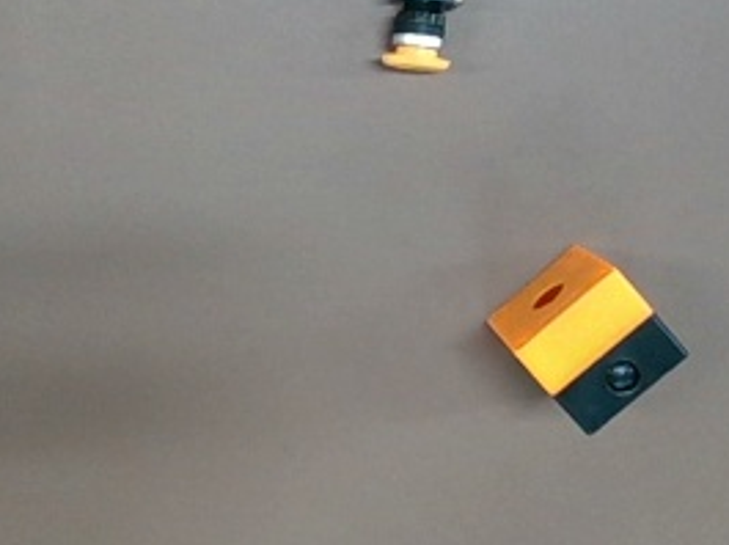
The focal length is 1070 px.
Q: What is the Euclidean distance between the spot at pixel (270, 169) and the spot at pixel (576, 532), in mm? A rough figure will do. Just the number.
A: 301
Q: The spot at pixel (78, 20) is less than 200 millimeters from camera, true?
A: No.
Q: What's the z-distance of the spot at pixel (438, 262) from the camera, in mm? A rough figure will do. Just the number.
A: 652
Q: I need to know if the spot at pixel (493, 205) is closer than 970 millimeters to the camera.
A: Yes.
Q: Estimate the camera's range to the spot at pixel (270, 169). Use mm. A rough figure will do. Just the number.
A: 630
